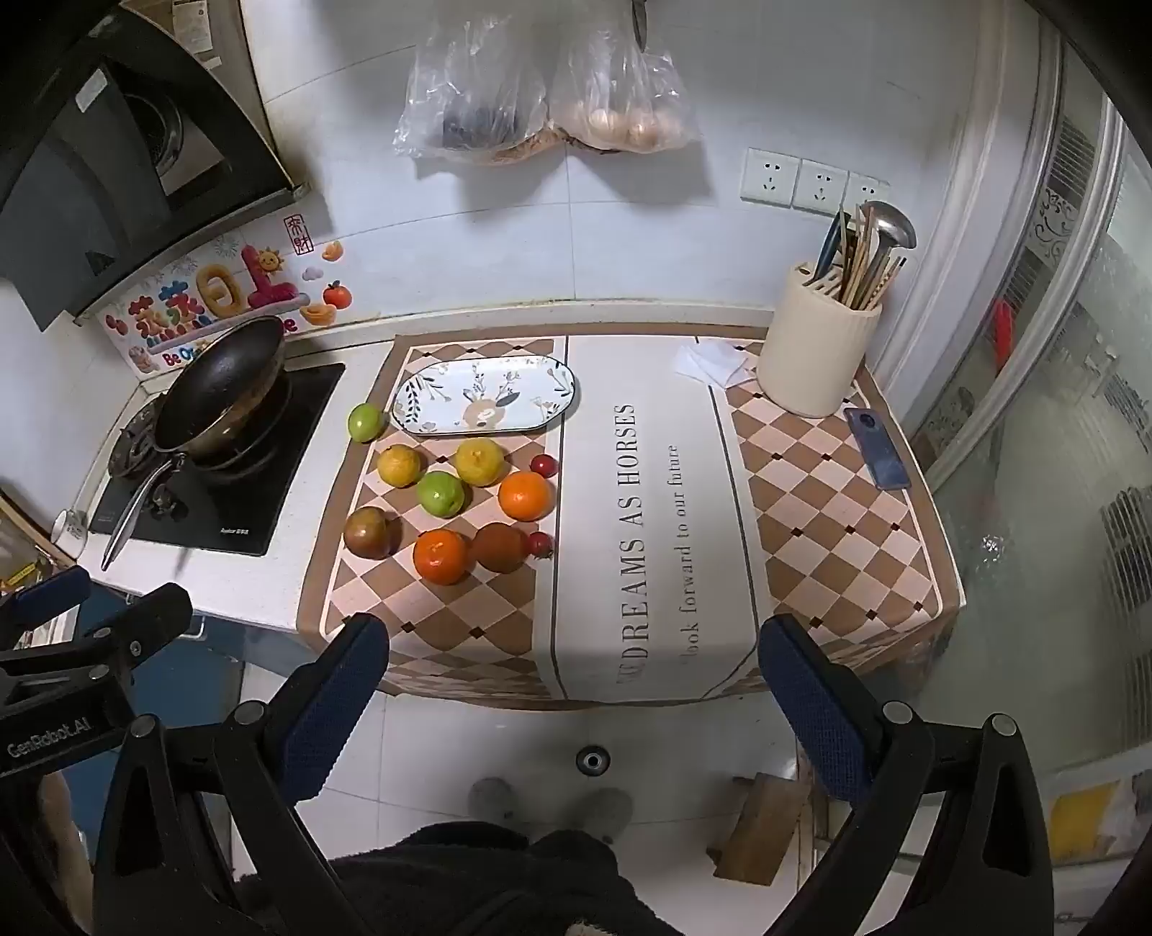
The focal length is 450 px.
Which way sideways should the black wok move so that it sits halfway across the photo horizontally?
Right.
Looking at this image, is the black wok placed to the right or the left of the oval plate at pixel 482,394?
Left.
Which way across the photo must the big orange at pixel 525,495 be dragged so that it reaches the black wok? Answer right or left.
Left.
